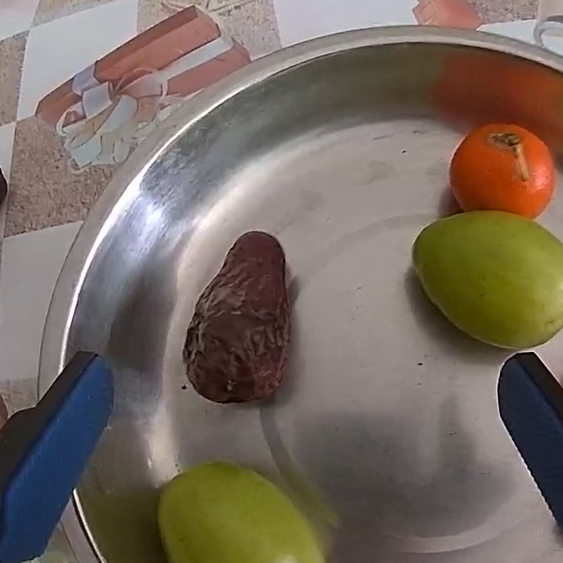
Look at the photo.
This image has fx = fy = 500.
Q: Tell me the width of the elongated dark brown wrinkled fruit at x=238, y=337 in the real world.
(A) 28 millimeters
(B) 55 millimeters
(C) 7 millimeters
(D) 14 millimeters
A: A
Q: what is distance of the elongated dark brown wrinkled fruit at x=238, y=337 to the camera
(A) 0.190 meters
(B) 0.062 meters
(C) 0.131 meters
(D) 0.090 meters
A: C
